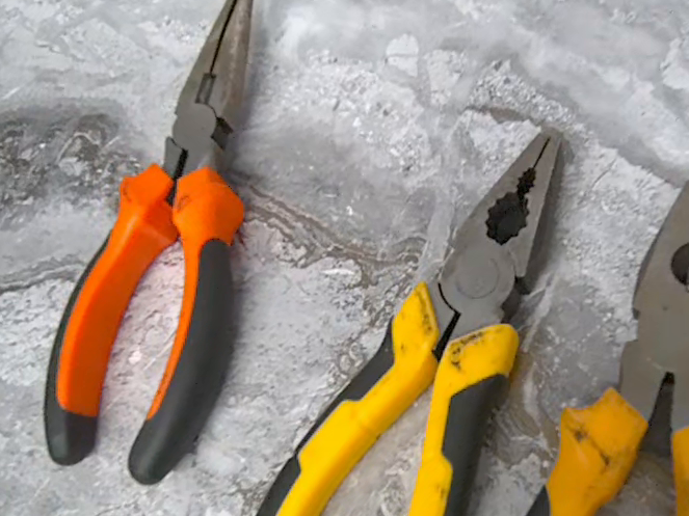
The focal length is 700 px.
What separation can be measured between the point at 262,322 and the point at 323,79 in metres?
0.085

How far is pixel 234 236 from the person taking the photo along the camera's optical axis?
24.2 centimetres

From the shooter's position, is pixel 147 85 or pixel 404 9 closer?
pixel 404 9

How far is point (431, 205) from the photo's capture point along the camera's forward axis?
22.0cm

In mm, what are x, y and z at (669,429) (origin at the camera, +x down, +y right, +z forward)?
(39, 81, 160)

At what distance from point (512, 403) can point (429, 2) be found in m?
0.138

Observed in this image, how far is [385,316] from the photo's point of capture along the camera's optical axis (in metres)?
0.210

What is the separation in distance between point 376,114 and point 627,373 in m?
0.121

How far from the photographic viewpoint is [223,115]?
24.5 centimetres

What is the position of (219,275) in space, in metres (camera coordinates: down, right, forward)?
(0.006, -0.036, 0.219)

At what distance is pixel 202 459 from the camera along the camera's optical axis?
213mm

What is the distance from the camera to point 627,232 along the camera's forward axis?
19.2cm

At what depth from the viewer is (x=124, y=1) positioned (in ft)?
1.018

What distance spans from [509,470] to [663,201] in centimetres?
8.5

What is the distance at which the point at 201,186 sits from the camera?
0.230 m

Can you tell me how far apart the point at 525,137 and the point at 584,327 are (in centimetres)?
6.2

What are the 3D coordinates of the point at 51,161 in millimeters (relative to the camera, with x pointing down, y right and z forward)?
(-31, -105, 286)

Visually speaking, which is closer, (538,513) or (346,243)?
(538,513)

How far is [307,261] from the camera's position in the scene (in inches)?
8.99

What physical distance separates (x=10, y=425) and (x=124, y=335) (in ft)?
0.149

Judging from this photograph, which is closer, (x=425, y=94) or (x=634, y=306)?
(x=634, y=306)

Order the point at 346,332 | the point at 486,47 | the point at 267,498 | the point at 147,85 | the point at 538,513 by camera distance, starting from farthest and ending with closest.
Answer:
the point at 147,85 > the point at 486,47 > the point at 346,332 > the point at 267,498 > the point at 538,513

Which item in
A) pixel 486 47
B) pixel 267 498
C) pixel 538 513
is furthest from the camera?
pixel 486 47
